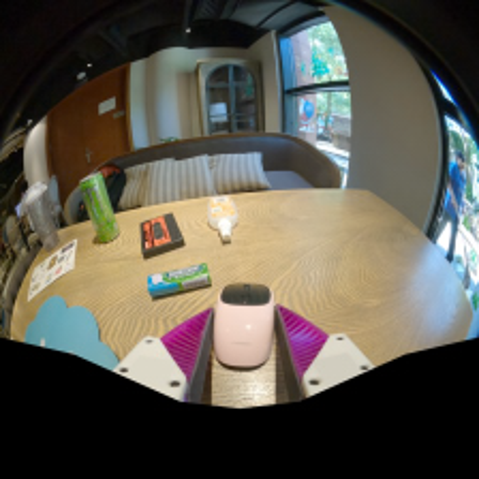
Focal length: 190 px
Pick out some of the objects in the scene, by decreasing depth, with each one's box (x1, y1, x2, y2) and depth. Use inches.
- glass door cabinet: [197, 60, 263, 135], 72.7 in
- brown sofa: [64, 133, 342, 225], 50.5 in
- striped pillow: [118, 165, 150, 210], 45.3 in
- striped pillow: [210, 152, 272, 195], 42.0 in
- striped pillow: [143, 156, 216, 205], 40.3 in
- white plastic bottle: [207, 197, 237, 242], 14.6 in
- black orange cassette box: [141, 214, 184, 259], 12.8 in
- green can: [79, 173, 120, 244], 11.7 in
- green blue tube package: [148, 263, 212, 297], 8.7 in

